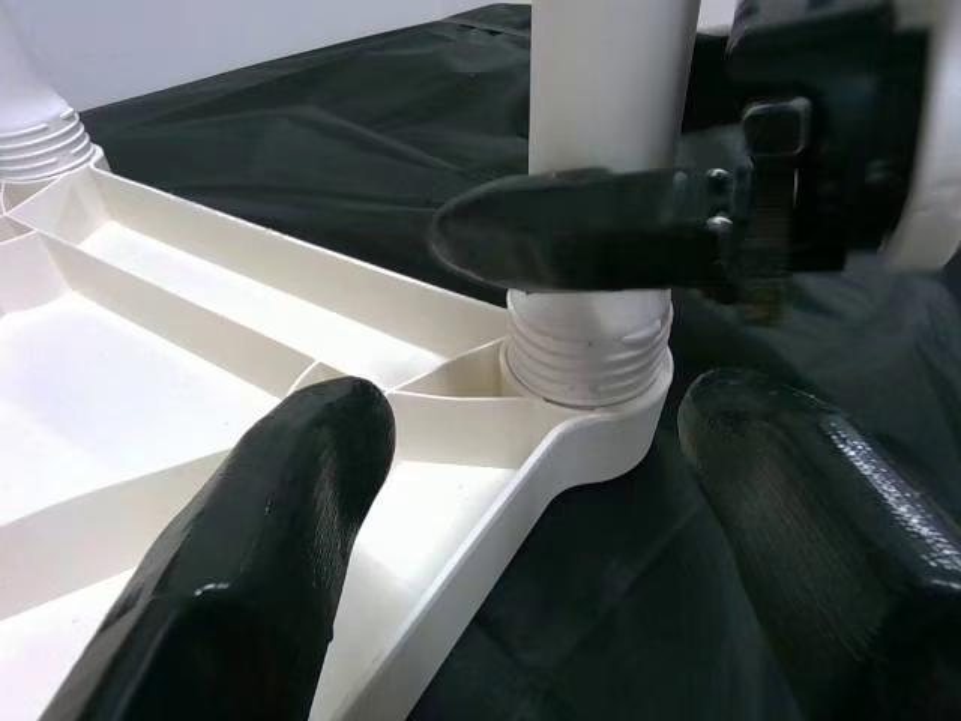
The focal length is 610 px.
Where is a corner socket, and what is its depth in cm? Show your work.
Pixel: (584, 361)
Endpoints: (500, 351), (668, 351)
Span in the image = 668 − 500 = 168 px
True span ≈ 5.1 cm
Distance = focal length × true span / span in the image = 610 × 5.1 / 168 = 18.5 cm
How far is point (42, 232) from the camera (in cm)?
27.4
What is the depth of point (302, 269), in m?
0.266
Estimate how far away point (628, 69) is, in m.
0.132
